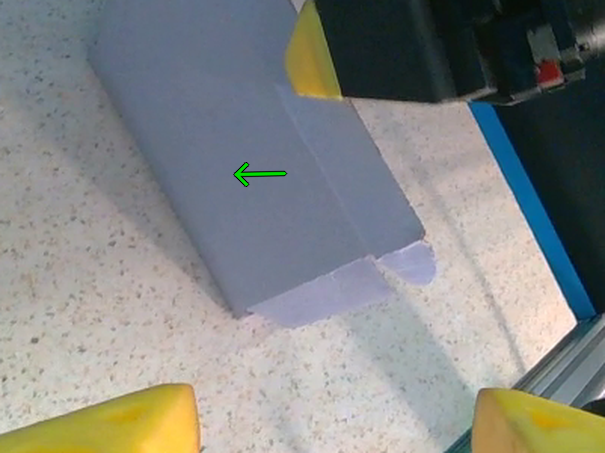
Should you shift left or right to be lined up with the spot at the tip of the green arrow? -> Left.
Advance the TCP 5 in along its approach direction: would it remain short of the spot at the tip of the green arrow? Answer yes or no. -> Yes.
